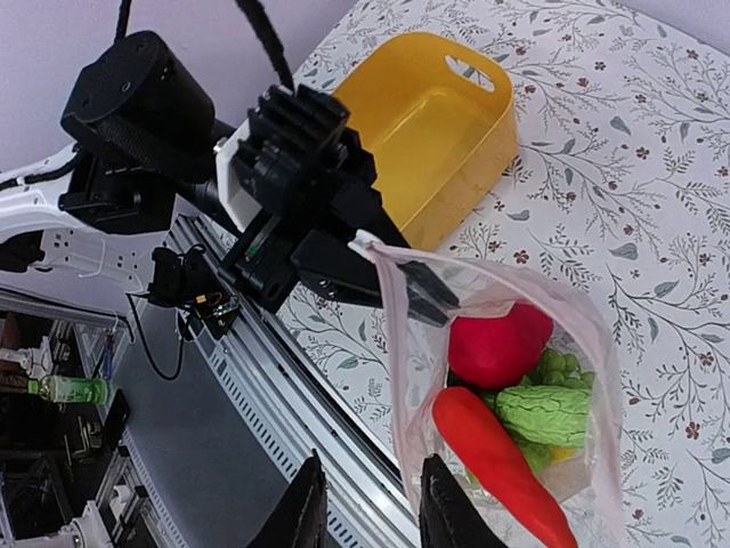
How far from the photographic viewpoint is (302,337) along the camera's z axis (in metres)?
0.54

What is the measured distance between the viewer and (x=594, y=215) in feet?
1.26

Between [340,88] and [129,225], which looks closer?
[129,225]

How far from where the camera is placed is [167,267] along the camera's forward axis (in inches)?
21.77

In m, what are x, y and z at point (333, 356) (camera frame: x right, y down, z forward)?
(-0.044, 0.112, 0.506)

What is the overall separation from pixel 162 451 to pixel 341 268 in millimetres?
714

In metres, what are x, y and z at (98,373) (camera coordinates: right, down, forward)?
(-0.723, 0.274, 0.853)

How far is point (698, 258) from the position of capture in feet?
1.02

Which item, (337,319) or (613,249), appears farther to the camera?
(337,319)

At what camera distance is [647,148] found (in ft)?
1.18

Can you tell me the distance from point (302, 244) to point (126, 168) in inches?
5.12

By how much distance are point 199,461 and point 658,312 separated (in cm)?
72.1

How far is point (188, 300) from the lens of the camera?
609 mm

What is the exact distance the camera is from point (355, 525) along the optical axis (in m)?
0.43

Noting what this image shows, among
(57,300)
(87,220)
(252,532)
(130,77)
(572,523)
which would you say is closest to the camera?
(130,77)

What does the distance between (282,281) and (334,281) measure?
0.03 metres

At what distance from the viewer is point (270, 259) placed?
0.17 metres

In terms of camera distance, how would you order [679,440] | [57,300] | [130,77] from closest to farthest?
[130,77] → [679,440] → [57,300]

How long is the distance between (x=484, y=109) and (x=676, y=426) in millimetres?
441

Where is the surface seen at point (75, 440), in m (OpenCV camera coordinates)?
(-2.239, 1.292, 2.216)

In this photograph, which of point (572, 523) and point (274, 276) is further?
point (572, 523)

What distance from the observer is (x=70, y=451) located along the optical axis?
2245mm

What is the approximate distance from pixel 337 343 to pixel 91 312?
2.029ft
